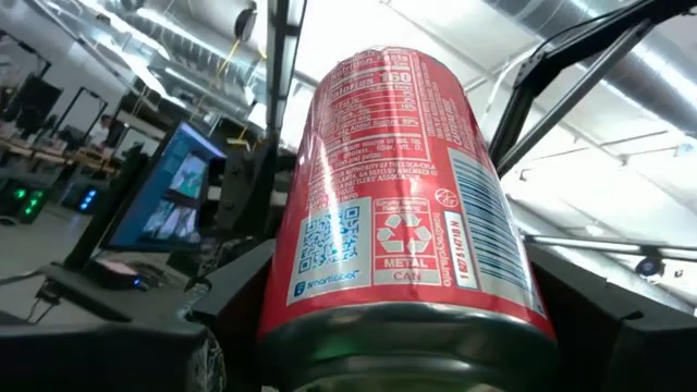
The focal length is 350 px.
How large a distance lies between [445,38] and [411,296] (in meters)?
3.162

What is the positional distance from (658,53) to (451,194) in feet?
7.177

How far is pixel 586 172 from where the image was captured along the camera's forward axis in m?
3.514

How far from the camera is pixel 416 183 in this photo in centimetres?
7.9

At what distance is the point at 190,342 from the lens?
0.063m

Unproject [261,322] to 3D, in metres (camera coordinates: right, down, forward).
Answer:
(-0.019, 0.026, 0.075)

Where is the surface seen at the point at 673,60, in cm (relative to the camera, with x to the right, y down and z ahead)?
(151.7, -65.5, 164.3)

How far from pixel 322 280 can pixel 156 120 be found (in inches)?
228.68

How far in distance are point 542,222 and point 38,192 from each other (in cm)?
622.3

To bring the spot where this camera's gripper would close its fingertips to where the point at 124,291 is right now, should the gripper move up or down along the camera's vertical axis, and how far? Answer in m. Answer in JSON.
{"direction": "down", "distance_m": 0.261}

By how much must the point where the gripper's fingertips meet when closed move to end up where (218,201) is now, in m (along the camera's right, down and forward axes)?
(-0.100, -0.017, 0.128)

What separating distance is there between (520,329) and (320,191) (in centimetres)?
5.1

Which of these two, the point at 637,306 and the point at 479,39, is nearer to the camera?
the point at 637,306

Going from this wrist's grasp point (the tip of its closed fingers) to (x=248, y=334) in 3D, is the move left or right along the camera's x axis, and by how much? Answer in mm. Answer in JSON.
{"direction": "left", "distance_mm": 36}

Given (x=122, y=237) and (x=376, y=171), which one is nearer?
(x=376, y=171)

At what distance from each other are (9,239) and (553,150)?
17.984 ft

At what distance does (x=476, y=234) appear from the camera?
0.074m

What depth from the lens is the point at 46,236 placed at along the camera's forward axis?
4002 millimetres

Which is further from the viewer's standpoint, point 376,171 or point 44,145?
point 44,145

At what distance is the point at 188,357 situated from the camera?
0.064 meters

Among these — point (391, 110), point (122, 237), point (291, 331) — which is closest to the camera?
point (291, 331)

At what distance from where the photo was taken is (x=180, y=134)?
41.01 inches

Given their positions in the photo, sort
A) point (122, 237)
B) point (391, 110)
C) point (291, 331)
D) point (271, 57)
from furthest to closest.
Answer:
1. point (271, 57)
2. point (122, 237)
3. point (391, 110)
4. point (291, 331)

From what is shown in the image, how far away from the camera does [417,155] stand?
8.5cm

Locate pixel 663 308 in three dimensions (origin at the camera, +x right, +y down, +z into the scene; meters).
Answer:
(0.059, 0.020, 0.065)

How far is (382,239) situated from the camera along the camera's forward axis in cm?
7.0

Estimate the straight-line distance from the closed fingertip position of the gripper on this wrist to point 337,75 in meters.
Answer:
0.063
